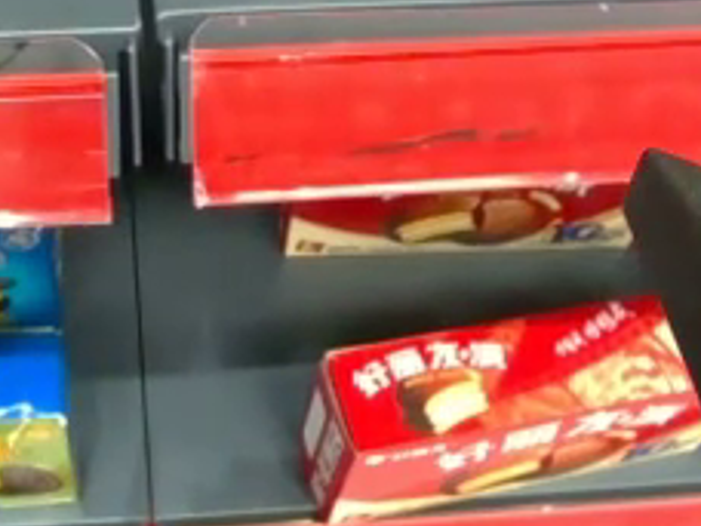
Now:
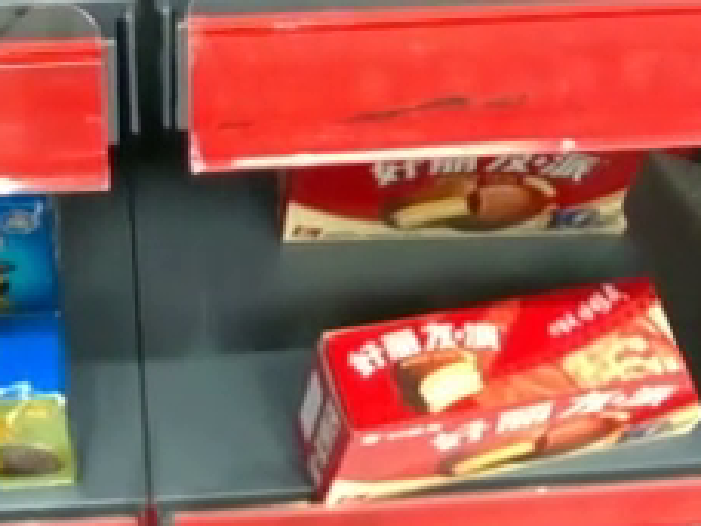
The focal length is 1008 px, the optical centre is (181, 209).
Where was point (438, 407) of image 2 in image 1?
[443, 428]
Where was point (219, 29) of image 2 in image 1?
[223, 61]
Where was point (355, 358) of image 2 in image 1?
[359, 377]
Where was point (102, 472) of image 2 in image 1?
[104, 489]
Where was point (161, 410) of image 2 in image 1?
[163, 427]
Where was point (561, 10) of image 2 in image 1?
[571, 42]
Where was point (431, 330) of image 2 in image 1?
[436, 349]
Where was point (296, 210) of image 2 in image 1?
[299, 225]
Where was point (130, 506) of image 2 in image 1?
[132, 524]
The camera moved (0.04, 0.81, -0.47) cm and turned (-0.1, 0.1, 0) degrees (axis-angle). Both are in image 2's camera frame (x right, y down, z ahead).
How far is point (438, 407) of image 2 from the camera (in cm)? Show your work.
Same point in image 1: (443, 428)
Lens distortion: small
Without the rotation = (443, 428) rotated by (0.1, -0.1, 0) degrees = (441, 426)
Disparity in y = 426 − 407 = 19 px
Pixels from centre = 426 − 209 = 217 px
Depth = (focal length × move down − pixels from centre × move ahead) ÷ disparity = (1008 × 0.81 − 217 × (-0.47)) ÷ 19 = (816.48 − (-101.99)) ÷ 19 = 918.47 ÷ 19 = 48.3 cm
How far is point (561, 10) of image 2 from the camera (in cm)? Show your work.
Same point in image 1: (571, 42)
Lens distortion: small
Without the rotation = (571, 42) rotated by (0.1, -0.1, 0) degrees = (569, 40)
Disparity in y = 40 − 10 = 30 px
Pixels from centre = 40 − 209 = -169 px
Depth = (focal length × move down − pixels from centre × move ahead) ÷ disparity = (1008 × 0.81 − (-169) × (-0.47)) ÷ 30 = (816.48 − 79.43) ÷ 30 = 737.05 ÷ 30 = 24.6 cm
